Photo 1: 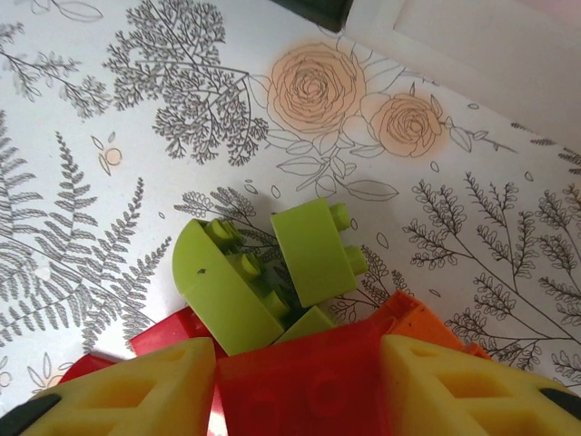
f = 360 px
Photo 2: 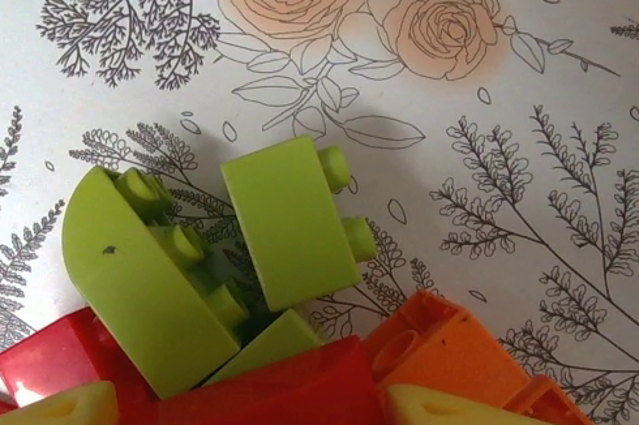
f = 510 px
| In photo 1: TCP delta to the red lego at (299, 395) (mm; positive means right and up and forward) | (0, -6, -8) |
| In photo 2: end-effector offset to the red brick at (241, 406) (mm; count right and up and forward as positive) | (-2, 9, -8) |
